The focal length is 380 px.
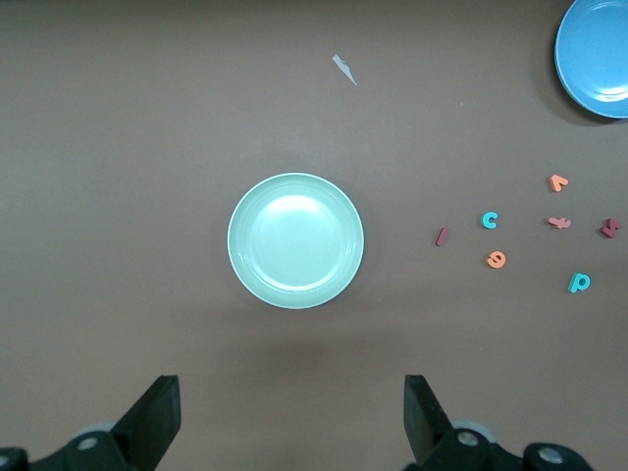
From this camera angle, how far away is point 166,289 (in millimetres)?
577

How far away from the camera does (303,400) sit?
0.59m

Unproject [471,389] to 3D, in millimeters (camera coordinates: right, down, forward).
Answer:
(241, 233, 590)

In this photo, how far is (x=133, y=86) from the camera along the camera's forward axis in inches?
22.01

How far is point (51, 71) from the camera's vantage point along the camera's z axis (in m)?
0.56

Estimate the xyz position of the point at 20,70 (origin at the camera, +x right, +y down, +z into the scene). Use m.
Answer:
(-0.438, -0.250, 0.557)

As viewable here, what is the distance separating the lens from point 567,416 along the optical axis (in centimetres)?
59.4

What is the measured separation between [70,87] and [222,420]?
0.55 metres

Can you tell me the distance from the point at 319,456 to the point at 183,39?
26.28 inches

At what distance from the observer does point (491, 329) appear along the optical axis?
0.58m

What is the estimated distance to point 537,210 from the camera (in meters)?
0.58

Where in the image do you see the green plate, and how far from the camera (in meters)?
(293,240), 0.569 meters

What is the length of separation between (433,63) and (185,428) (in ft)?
2.21

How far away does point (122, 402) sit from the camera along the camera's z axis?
58.5 cm

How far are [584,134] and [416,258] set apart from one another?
0.32m
